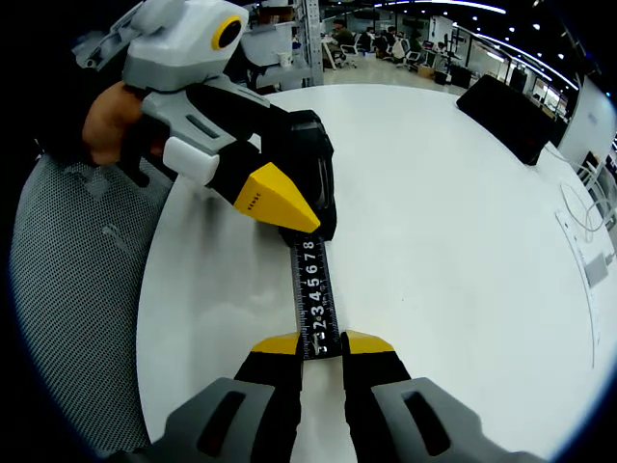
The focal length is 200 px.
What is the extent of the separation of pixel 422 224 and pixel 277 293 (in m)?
0.135

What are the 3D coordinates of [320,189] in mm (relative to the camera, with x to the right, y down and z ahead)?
(2, -29, 124)

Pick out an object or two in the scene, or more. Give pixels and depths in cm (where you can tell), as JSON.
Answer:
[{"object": "case", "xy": [309, 160], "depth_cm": 11.5}, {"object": "blade", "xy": [309, 280], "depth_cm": 13.3}, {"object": "mesh chair", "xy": [67, 289]}]

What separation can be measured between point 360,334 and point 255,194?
9.3 centimetres

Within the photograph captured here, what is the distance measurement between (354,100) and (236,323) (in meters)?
0.392

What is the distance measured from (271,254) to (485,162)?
0.318 metres

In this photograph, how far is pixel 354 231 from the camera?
16.6cm

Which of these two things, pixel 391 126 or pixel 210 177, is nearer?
pixel 210 177

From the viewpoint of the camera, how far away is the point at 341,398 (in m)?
0.100

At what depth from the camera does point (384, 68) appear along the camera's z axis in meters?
2.887

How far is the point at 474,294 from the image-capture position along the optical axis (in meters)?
0.126

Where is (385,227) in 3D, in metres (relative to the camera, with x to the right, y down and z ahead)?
(0.058, -0.008, 0.166)

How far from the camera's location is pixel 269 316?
0.134 m

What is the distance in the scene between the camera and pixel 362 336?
0.096 metres

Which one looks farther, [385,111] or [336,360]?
[385,111]

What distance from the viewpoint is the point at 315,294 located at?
12.7 cm

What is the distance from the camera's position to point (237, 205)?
4.35 inches

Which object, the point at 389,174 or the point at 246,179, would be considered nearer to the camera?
the point at 246,179
